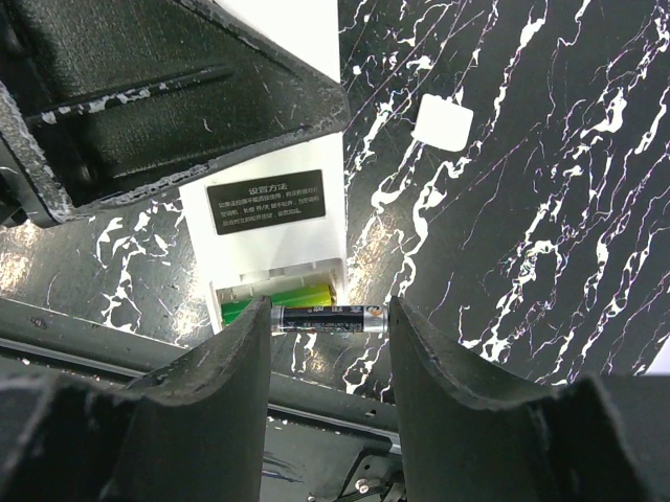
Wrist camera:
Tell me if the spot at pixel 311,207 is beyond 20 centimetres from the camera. nope
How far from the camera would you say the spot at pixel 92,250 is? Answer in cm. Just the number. 29.3
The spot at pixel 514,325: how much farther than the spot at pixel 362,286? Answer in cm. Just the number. 6.5
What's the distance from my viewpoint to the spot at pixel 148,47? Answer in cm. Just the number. 9.8
